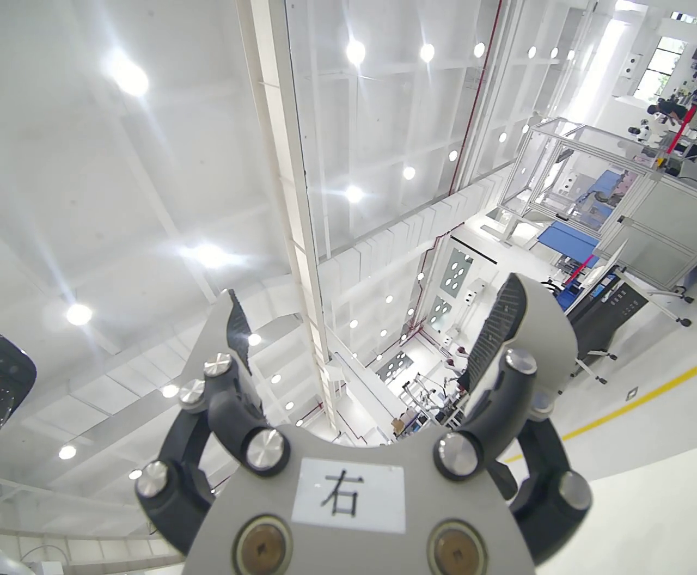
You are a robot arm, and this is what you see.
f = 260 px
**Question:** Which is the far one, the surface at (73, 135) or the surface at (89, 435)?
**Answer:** The surface at (89, 435)

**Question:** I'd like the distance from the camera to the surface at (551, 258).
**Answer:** 5.3 metres

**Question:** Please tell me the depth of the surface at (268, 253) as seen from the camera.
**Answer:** 3.8 metres

